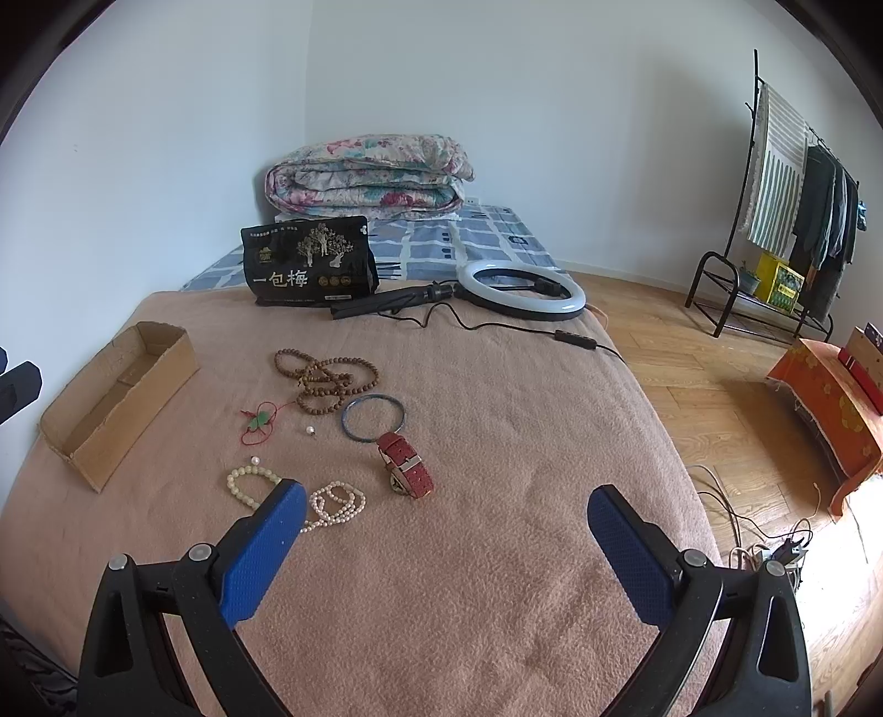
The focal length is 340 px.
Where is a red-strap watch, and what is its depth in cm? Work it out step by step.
Location: (409, 476)
Opposite edges: (386, 433), (419, 497)
Apparent size = √((419 − 386)² + (497 − 433)²) = 72 px
Physical size ≈ 5.9 cm
Depth = focal length × physical size / apparent size = 340 × 5.9 / 72 = 27.9 cm
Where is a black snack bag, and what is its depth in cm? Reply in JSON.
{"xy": [308, 262], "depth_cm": 50.5}
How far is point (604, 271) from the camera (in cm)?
169.2
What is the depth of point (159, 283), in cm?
59.5
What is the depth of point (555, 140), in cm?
126.2
